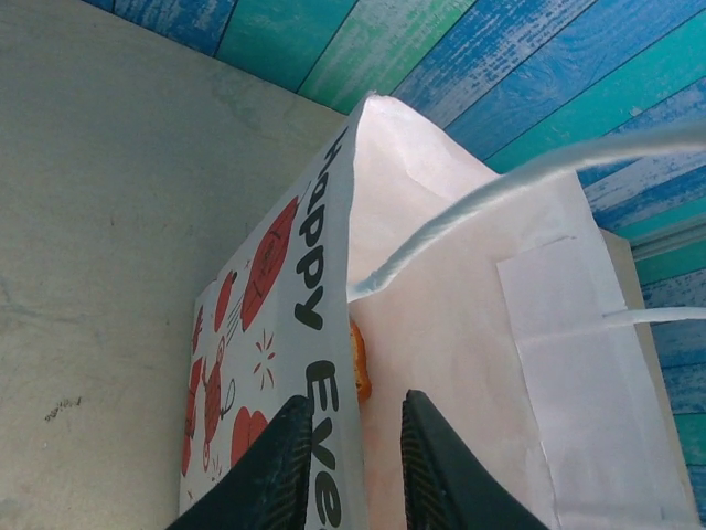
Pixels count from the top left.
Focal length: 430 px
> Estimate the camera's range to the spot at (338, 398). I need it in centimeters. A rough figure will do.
roughly 10 centimeters
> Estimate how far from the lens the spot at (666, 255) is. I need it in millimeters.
roughly 822 millimeters
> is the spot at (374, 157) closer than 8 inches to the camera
yes
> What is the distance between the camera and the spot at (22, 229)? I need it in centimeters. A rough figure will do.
roughly 29 centimeters
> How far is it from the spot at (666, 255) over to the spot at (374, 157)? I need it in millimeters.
roughly 896 millimeters
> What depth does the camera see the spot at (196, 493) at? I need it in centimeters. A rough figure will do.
roughly 22 centimeters
